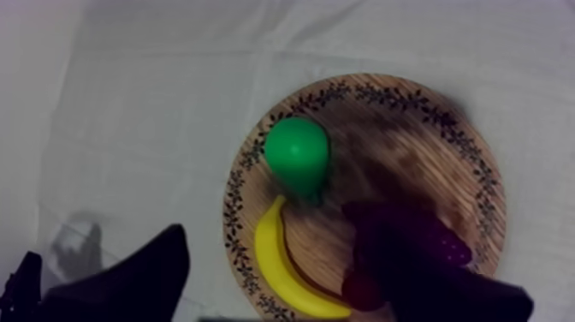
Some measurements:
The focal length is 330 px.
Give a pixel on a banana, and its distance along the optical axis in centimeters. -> column 287, row 273, 32.7 cm
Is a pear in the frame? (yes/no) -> Yes
